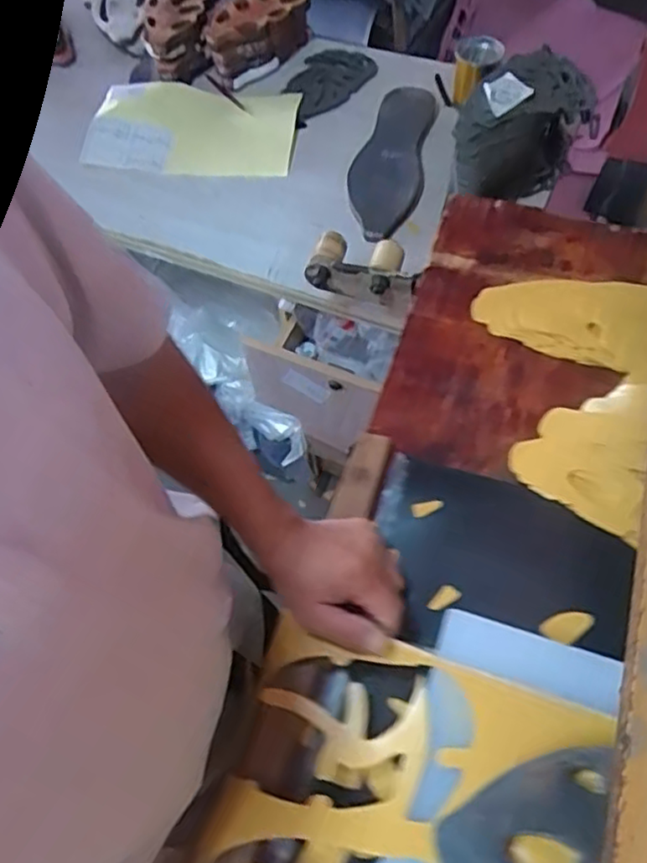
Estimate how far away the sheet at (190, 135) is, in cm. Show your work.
Endpoints: (90, 122), (293, 140)
True size ≈ 36.0 cm
Apparent size = √((293 − 90)² + (140 − 122)²) = 204 px
Focal length ≈ 660 px
Depth = focal length × true size ÷ apparent size = 660 × 36.0 ÷ 204 = 116.5 cm
